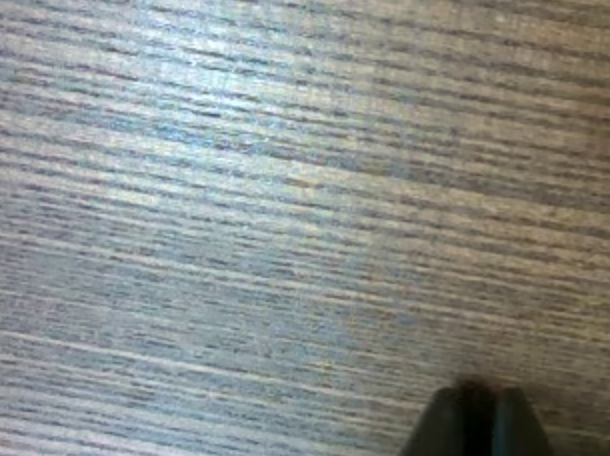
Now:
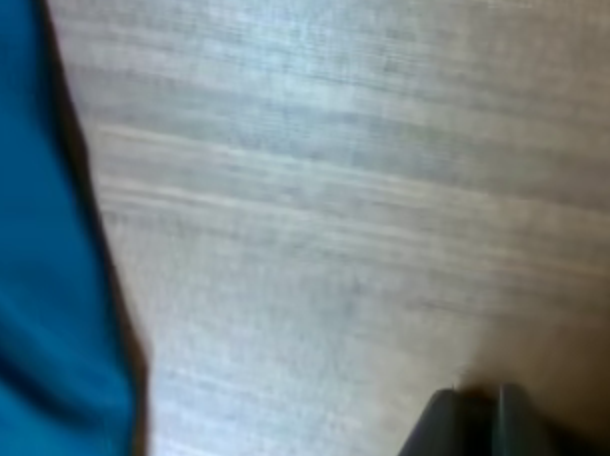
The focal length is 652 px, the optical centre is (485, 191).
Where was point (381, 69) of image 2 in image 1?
[122, 391]
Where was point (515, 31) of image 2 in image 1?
[342, 332]
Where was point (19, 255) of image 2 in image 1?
out of view
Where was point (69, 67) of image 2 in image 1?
out of view
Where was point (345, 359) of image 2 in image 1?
out of view
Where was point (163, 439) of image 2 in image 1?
out of view
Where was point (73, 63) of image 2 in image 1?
out of view
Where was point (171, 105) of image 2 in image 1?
out of view
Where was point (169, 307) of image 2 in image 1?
out of view
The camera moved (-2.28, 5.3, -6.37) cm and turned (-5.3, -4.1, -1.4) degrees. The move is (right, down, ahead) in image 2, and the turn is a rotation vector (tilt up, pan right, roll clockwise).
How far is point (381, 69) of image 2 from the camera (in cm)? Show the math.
Same point in image 1: (122, 391)
Lens distortion: small
Corrected for the turn = (122, 391) rotated by (5.3, 4.1, 1.4) degrees = (184, 313)
Disparity in y = 313 - 69 = 244 px
Pixels from centre = 313 - 191 = 122 px
Depth = (focal length * move down - pixels from centre * move ahead) / disparity = (652 * 5.3 - 122 * (-6.37)) / 244 = (3455.6 - (-777.14)) / 244 = 4232.74 / 244 = 17.3 cm
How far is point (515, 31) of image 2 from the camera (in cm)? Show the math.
Same point in image 1: (342, 332)
Lens distortion: small
Corrected for the turn = (342, 332) rotated by (5.3, 4.1, 1.4) degrees = (389, 266)
Disparity in y = 266 - 31 = 235 px
Pixels from centre = 266 - 191 = 75 px
Depth = (focal length * move down - pixels from centre * move ahead) / disparity = (652 * 5.3 - 75 * (-6.37)) / 235 = (3455.6 - (-477.75)) / 235 = 3933.35 / 235 = 16.7 cm
